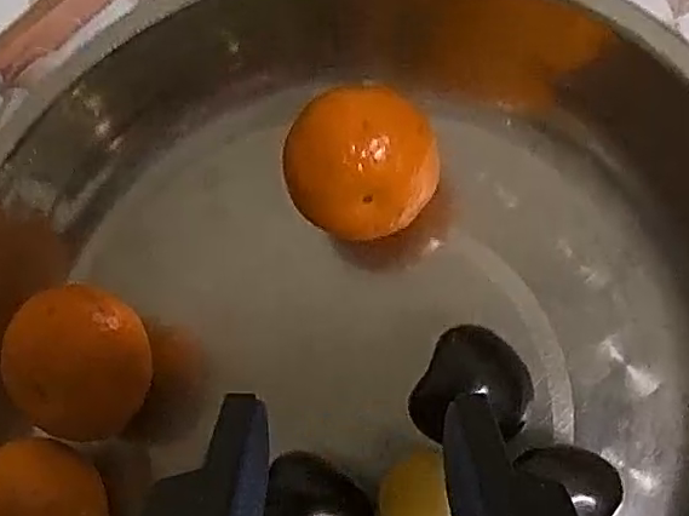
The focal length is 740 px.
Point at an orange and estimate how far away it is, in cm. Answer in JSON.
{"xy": [362, 155], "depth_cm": 16.4}
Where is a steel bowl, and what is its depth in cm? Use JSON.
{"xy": [618, 216], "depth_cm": 17.2}
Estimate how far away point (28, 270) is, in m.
0.201
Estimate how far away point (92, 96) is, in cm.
19.5
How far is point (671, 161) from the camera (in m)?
0.160
